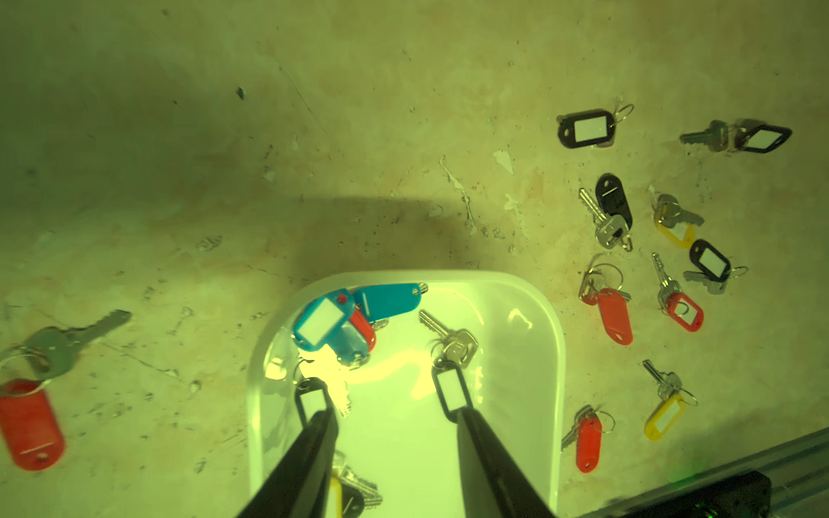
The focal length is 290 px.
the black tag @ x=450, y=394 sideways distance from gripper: Right by 3 cm
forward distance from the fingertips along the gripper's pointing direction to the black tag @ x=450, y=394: 9 cm
